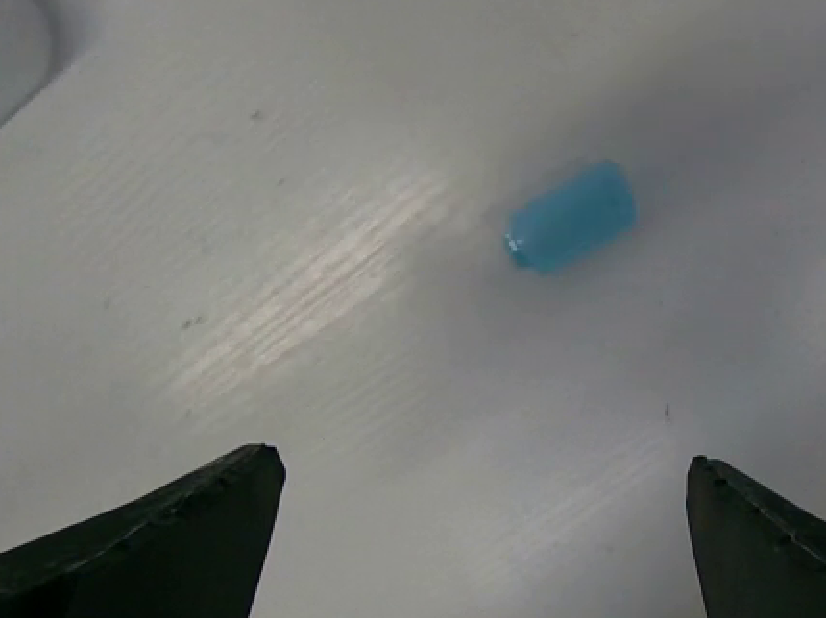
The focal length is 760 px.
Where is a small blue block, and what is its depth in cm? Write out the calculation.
Location: (561, 225)
Endpoints: (512, 254), (630, 186)
Size in pixels = sqrt((630 - 512)**2 + (254 - 186)**2) = 136 px
Actual size ~ 4.5 cm
Distance = focal length * actual size / size in pixels = 760 * 4.5 / 136 = 25.1 cm
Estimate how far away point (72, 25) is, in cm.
24.9
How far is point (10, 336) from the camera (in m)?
0.28
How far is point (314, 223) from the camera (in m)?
0.27
